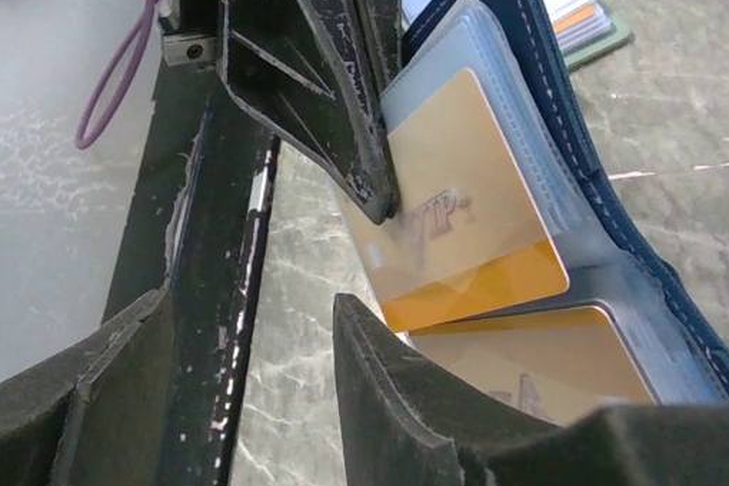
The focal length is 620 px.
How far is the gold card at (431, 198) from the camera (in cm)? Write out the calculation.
Real size ≈ 5.4 cm
Opposite edges: (397, 125), (484, 312)
Size in pixels = sqrt((484 - 397)^2 + (312 - 125)^2) = 206 px
Depth = focal length * real size / size in pixels = 620 * 5.4 / 206 = 16.3 cm
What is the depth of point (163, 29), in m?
0.216
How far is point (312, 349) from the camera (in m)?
0.353
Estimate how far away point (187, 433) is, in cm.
36.9
